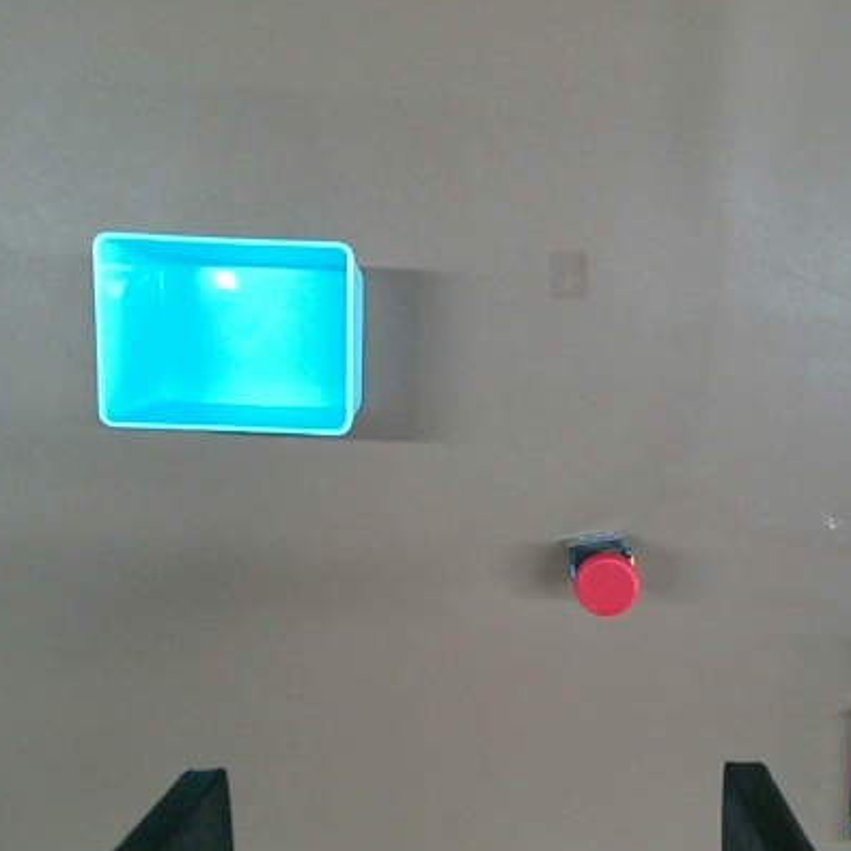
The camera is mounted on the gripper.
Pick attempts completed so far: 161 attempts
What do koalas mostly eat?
Koalas mostly eat eucalyptus leaves.
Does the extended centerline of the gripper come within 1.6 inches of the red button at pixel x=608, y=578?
no
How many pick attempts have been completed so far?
161 attempts
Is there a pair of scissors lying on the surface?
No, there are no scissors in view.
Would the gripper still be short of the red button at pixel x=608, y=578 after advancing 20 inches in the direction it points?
no
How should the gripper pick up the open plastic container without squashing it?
Grip it gently by one of its side walls near the rim and lift it slowly.
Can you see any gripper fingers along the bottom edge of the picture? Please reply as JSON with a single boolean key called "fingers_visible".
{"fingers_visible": true}
